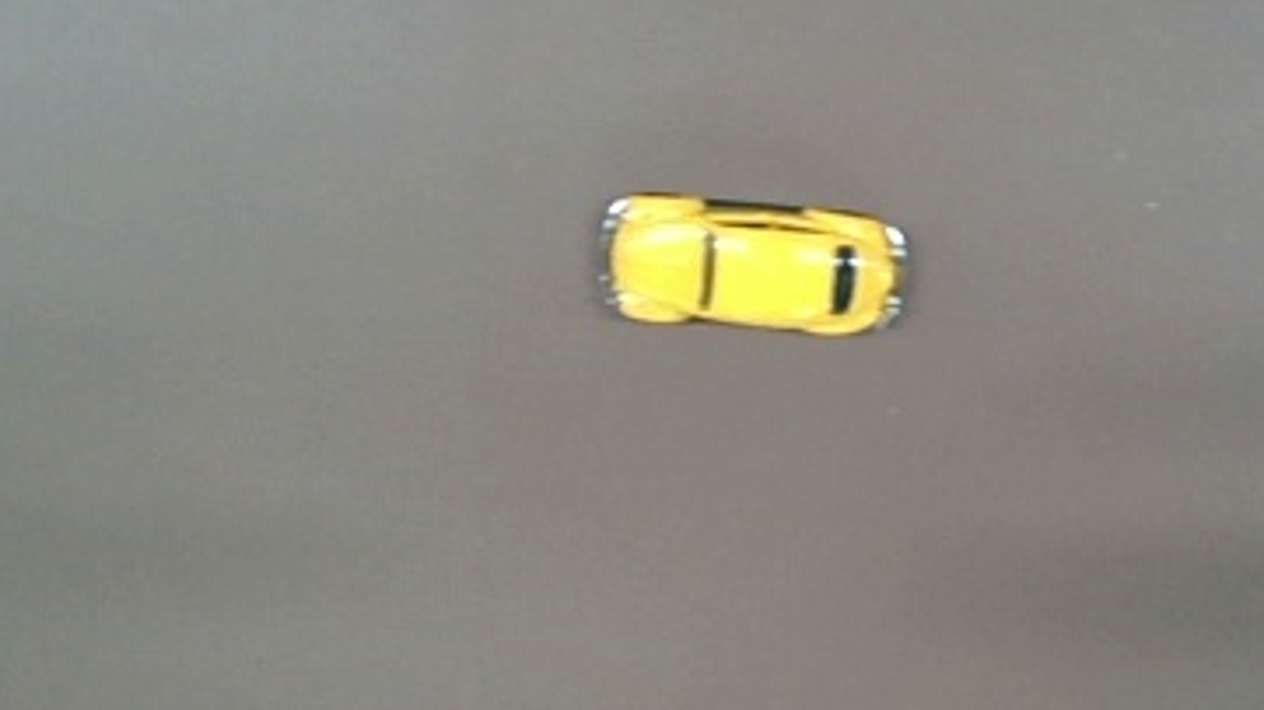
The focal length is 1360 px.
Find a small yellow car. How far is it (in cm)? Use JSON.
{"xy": [681, 257], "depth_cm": 49.6}
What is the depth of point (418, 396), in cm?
53.5
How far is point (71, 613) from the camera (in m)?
0.550
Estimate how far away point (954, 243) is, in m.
0.527
